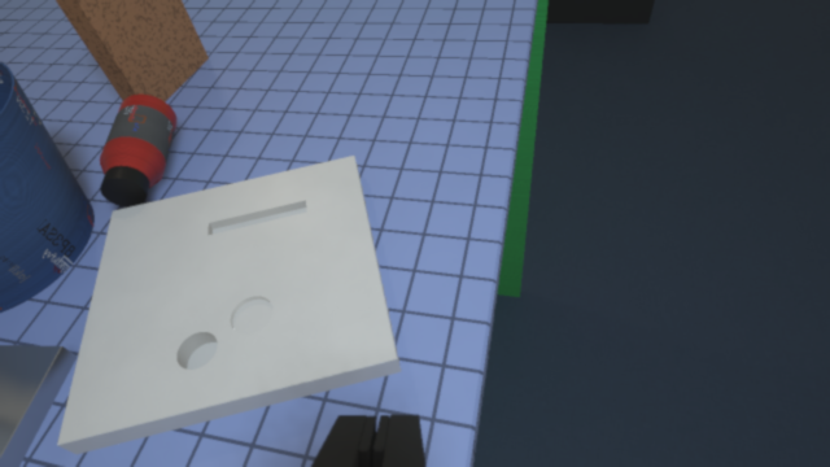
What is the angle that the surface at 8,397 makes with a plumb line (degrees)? 90
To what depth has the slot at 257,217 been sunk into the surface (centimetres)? 0.7
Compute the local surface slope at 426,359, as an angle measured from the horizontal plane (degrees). 0
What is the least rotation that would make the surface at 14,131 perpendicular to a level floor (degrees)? 8
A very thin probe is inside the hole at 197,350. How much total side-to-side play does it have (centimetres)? 2.3
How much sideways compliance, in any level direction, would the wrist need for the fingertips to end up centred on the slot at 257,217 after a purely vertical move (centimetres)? 21.9
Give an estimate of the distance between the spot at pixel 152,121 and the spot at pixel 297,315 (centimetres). 22.0
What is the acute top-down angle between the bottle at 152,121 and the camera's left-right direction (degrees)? 82
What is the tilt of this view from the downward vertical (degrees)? 40
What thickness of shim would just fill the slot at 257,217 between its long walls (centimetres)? 1.1
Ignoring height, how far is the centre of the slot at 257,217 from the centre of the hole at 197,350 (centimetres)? 9.9
